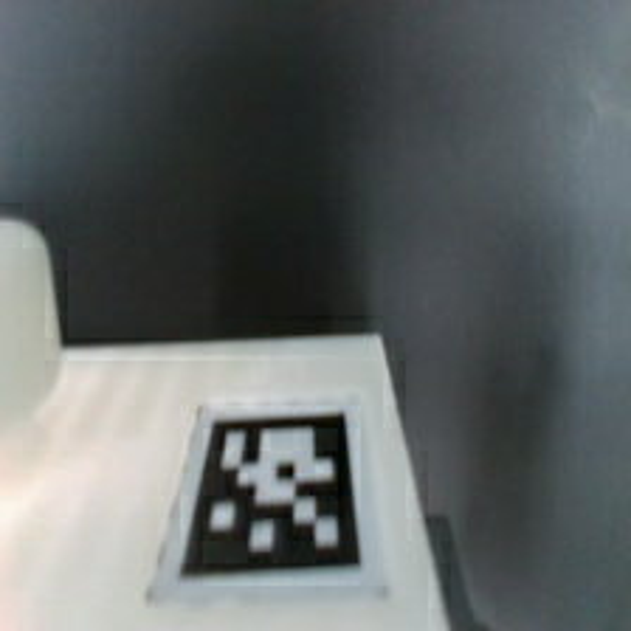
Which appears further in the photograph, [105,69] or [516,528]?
[516,528]

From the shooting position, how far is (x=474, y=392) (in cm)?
9.8

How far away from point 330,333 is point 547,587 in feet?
0.21

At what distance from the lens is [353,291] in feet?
0.30

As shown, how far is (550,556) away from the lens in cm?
10.6

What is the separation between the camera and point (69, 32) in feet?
0.27

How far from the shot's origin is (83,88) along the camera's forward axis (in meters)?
0.08

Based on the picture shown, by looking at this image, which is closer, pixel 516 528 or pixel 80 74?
pixel 80 74

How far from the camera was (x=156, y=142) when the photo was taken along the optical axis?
0.283 feet

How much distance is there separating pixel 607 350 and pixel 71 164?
113 millimetres

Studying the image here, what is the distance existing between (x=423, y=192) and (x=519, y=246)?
0.070 ft

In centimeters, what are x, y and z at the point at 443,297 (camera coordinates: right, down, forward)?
(2.6, -0.2, 9.3)

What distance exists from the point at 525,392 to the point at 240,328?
6.2cm

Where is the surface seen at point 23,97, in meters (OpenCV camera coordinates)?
(-0.056, -0.023, 0.084)

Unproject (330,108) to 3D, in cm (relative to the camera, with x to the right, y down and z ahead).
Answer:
(0.2, -2.2, 8.6)

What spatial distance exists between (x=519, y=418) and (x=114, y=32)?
0.09m

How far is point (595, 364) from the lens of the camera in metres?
0.10

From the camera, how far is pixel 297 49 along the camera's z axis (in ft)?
0.28

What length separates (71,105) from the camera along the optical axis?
0.278 feet
